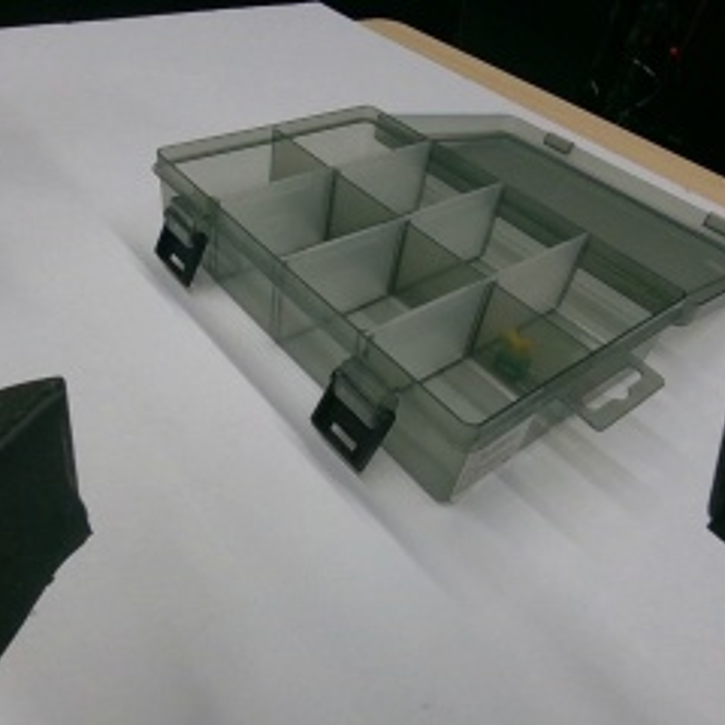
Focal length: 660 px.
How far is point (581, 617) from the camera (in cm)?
19.7
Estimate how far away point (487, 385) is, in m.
0.263
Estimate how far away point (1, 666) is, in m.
0.168
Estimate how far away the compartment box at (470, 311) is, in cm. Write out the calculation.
Physical size ~ 21.8 cm
Edge pixels: (157, 157), (648, 398)
Apparent size = sqrt((648 - 157)**2 + (398 - 157)**2) = 547 px
Distance from the camera = focal length * physical size / apparent size = 660 * 21.8 / 547 = 26.3 cm
